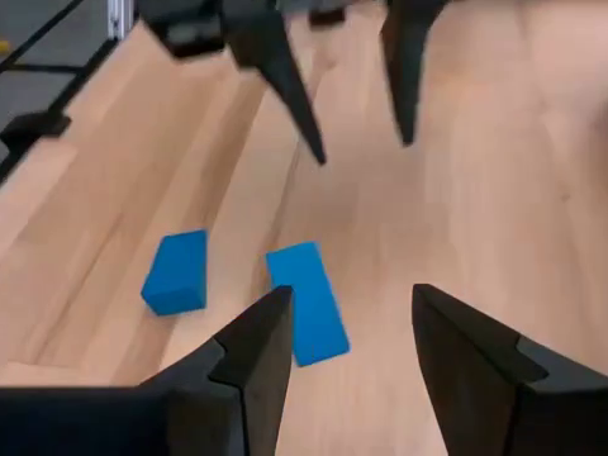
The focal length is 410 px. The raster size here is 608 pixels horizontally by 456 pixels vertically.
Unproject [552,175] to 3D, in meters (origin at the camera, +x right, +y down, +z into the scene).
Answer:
(0.175, -0.037, 0.283)

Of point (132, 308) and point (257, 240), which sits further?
point (257, 240)

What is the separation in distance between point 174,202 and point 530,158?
260mm

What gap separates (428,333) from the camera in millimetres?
91

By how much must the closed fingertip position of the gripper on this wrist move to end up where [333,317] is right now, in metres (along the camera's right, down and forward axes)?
(0.003, 0.029, 0.113)

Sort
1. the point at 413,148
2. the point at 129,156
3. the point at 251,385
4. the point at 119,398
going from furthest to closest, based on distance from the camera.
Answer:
the point at 129,156, the point at 413,148, the point at 251,385, the point at 119,398

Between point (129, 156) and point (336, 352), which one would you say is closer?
point (336, 352)

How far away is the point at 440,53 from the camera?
1.269 feet

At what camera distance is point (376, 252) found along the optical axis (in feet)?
0.846

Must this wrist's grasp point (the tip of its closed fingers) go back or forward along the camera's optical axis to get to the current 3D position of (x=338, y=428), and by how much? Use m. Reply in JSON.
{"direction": "forward", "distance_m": 0.089}

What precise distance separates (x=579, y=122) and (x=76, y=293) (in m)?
0.381

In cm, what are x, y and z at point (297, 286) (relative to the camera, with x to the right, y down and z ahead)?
(-0.4, 3.3, 23.0)

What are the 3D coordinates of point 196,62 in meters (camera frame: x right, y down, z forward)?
(-0.106, -0.164, 0.413)

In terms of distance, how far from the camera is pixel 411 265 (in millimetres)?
250

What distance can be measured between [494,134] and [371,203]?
11.9 cm

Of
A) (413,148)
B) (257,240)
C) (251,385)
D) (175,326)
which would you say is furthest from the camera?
(413,148)

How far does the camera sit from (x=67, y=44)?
85.78 inches

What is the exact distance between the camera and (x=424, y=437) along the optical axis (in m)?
0.191

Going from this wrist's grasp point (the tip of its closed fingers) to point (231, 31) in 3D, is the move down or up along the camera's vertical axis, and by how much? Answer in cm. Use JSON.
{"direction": "up", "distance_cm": 10.9}

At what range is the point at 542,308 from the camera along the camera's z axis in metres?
0.225

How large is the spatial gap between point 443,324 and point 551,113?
1.031ft

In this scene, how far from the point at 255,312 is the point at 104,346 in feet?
0.613

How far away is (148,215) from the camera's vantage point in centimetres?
29.4

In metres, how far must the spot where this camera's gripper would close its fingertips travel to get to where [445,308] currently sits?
0.027

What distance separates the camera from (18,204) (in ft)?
1.027

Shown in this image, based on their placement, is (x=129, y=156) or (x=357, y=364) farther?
(x=129, y=156)

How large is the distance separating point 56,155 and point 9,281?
0.399ft
